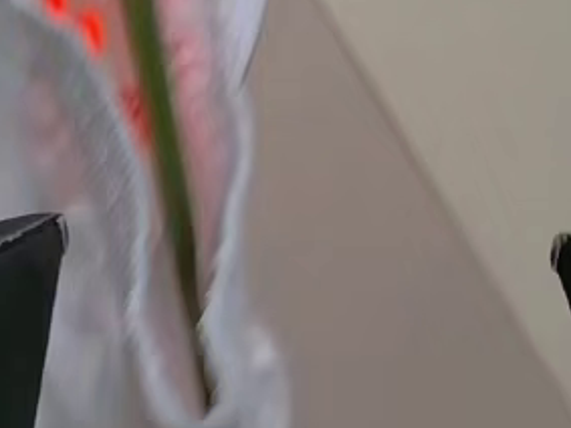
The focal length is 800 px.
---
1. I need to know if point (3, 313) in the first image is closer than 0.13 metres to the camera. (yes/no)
yes
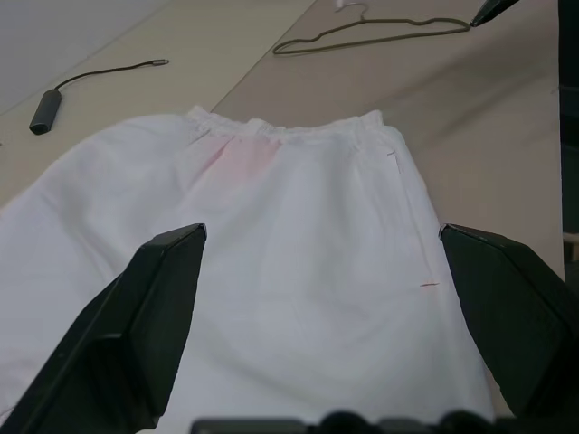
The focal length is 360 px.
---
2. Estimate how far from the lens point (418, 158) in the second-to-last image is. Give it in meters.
0.427 metres
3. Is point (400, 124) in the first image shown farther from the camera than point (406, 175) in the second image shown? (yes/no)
yes
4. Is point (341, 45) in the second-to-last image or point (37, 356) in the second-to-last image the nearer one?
point (37, 356) in the second-to-last image
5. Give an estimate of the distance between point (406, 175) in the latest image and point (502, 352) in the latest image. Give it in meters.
0.272 metres
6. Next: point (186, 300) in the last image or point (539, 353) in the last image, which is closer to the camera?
point (539, 353) in the last image
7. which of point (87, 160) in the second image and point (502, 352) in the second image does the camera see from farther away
point (87, 160) in the second image
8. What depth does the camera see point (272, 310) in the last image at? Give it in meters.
0.276 metres
